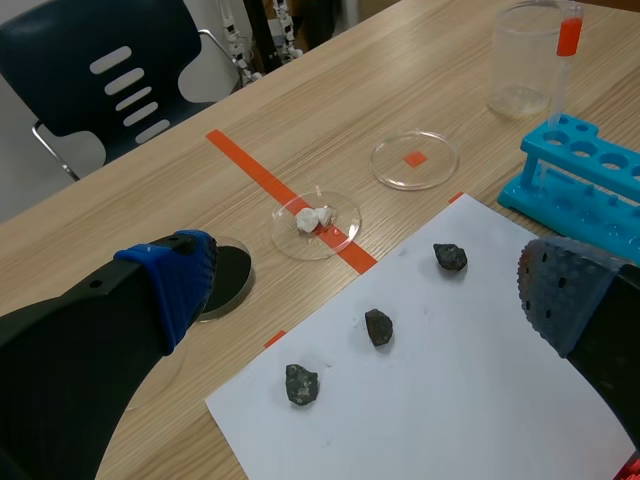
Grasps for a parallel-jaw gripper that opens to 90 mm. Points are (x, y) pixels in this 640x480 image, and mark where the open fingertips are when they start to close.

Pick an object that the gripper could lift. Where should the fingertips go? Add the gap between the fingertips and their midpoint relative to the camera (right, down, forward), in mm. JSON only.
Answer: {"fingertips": [[315, 207], [315, 241]], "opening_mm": 45, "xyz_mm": [-8, -23, 389]}

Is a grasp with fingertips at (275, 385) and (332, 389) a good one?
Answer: Yes

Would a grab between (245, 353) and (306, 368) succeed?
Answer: No

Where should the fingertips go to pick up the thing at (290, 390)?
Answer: [[277, 408], [330, 369]]

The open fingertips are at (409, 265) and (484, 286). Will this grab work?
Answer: No

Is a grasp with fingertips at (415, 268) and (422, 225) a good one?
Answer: No

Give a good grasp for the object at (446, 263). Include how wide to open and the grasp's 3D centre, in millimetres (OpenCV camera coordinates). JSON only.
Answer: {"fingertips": [[445, 286], [452, 240]], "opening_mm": 48, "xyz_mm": [106, 13, 332]}

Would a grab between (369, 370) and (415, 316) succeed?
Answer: No

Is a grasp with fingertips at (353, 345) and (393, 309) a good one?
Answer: Yes

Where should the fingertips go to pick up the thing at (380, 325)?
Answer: [[354, 335], [405, 325]]

